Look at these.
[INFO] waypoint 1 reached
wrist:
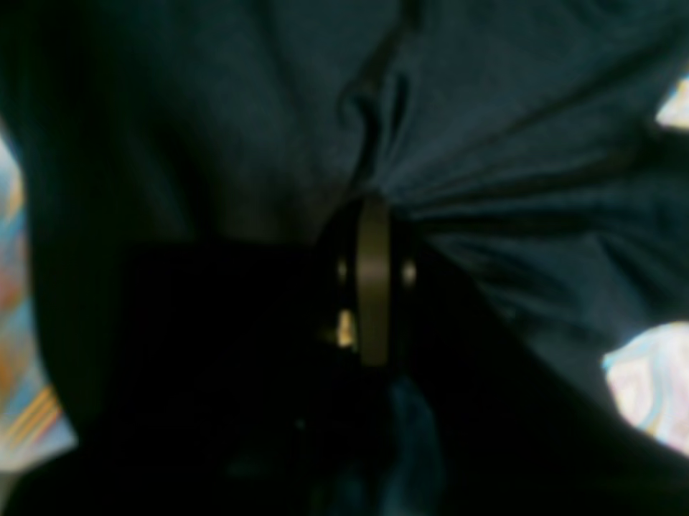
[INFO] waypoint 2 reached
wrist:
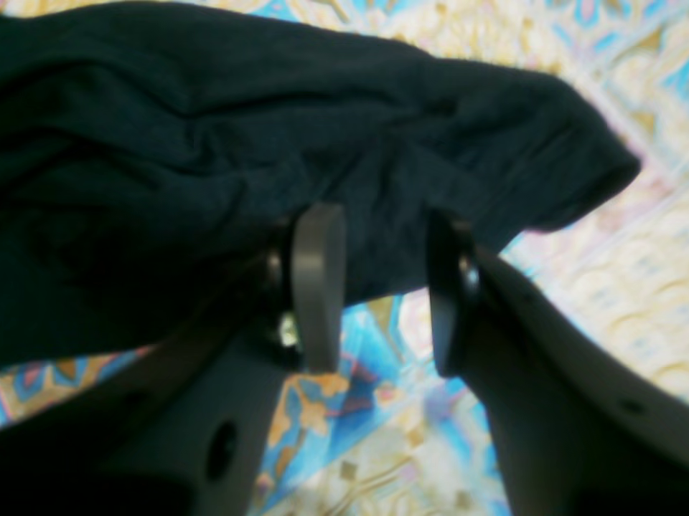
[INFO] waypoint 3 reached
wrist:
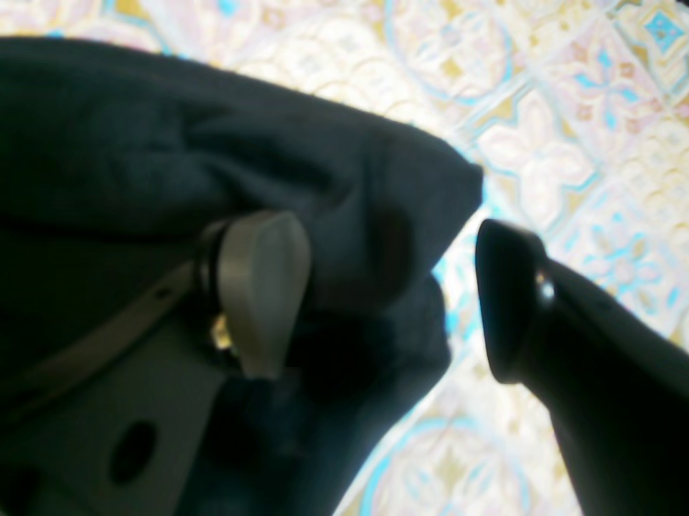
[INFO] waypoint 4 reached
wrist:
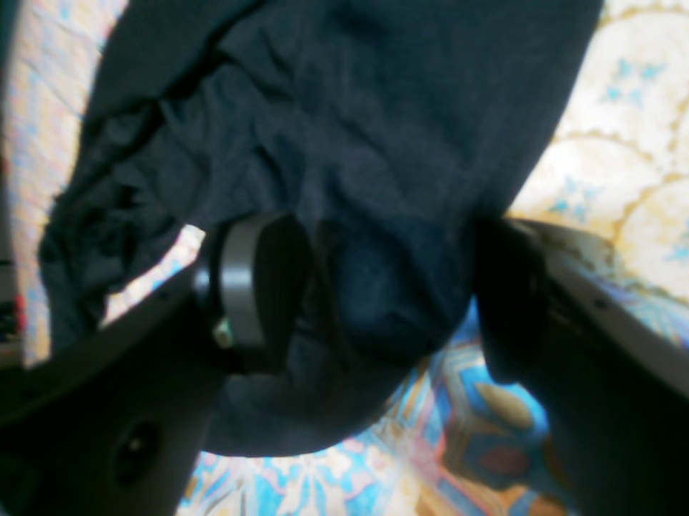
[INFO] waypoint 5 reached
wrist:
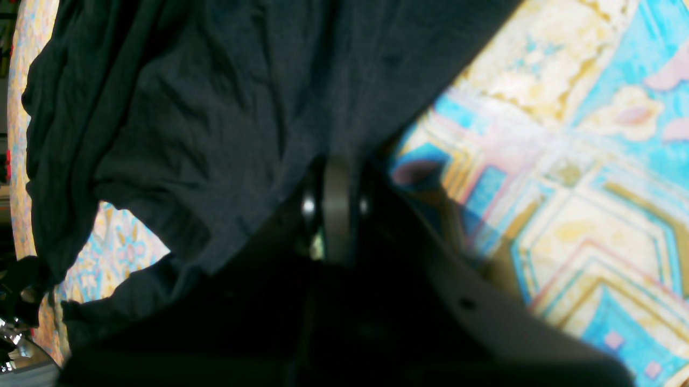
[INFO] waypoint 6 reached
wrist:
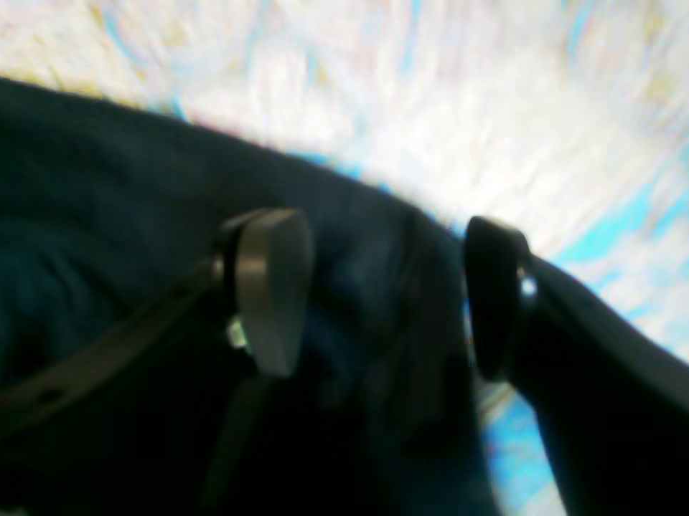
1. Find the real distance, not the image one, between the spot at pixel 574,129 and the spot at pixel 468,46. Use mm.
63
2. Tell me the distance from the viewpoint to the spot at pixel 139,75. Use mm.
197
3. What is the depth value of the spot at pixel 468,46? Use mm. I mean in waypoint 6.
181
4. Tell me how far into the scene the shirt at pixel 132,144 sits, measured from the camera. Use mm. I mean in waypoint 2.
192
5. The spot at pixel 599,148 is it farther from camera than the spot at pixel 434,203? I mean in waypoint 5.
no
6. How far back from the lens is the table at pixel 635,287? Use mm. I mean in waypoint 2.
178
